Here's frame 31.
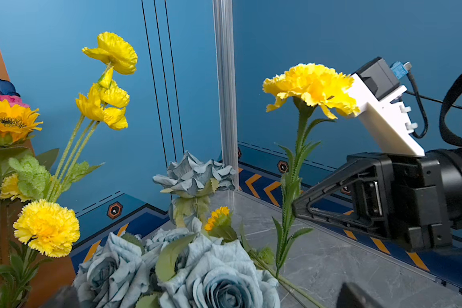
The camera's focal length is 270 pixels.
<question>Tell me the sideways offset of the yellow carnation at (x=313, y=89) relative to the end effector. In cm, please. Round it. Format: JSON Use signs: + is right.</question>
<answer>{"right_cm": 9}</answer>
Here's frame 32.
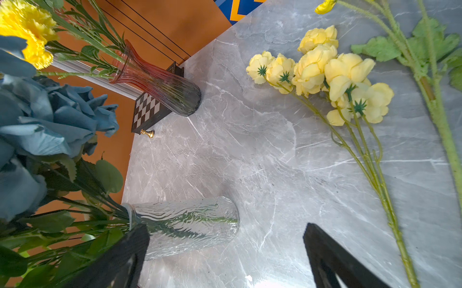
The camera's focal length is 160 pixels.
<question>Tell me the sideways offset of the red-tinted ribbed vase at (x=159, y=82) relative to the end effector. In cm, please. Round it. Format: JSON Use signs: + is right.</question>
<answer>{"right_cm": -17}</answer>
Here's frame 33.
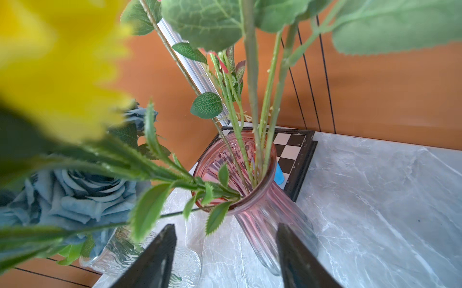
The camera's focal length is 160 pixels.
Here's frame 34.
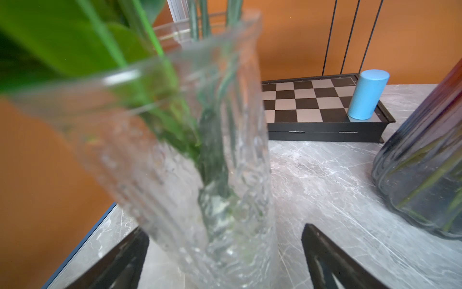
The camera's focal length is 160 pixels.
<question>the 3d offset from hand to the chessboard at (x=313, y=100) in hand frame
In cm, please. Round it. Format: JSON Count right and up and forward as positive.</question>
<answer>{"right_cm": 16, "up_cm": 2, "forward_cm": 23}</answer>
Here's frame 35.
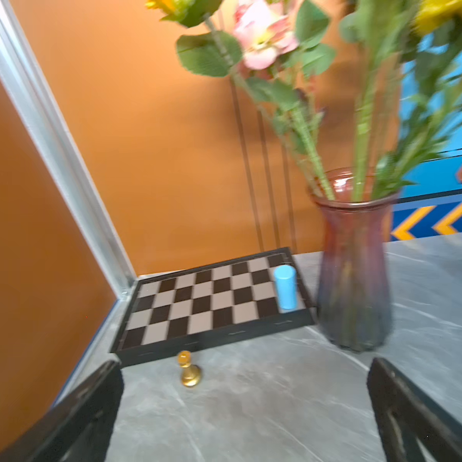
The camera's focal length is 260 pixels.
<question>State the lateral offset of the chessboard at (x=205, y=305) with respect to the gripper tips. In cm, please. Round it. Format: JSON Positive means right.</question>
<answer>{"right_cm": -7}</answer>
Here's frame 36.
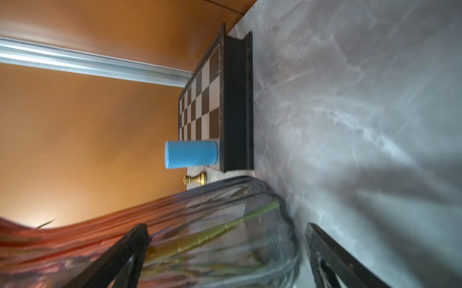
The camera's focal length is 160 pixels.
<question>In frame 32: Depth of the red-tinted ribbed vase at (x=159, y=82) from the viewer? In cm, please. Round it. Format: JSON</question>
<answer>{"result_cm": 42}</answer>
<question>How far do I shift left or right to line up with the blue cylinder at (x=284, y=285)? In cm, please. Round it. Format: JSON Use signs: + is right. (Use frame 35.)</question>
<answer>{"right_cm": 5}</answer>
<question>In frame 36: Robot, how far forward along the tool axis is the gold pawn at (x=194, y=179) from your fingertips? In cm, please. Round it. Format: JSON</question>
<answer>{"result_cm": 21}</answer>
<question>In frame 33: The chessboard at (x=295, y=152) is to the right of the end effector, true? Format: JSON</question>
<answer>{"result": true}</answer>
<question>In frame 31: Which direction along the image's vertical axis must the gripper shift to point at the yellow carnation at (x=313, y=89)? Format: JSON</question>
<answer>{"result": "up"}</answer>
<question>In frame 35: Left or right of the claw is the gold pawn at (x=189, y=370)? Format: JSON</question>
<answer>{"result": "left"}</answer>
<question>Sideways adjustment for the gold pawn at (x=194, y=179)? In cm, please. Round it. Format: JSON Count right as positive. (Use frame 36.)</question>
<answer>{"right_cm": -7}</answer>
